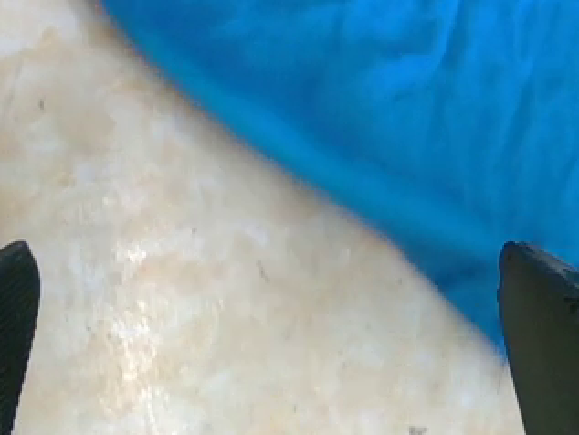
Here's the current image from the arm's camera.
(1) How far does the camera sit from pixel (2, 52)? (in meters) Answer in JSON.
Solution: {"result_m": 0.275}
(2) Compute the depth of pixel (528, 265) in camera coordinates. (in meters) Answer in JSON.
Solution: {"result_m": 0.134}
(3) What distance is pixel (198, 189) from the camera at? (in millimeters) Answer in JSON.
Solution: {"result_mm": 320}
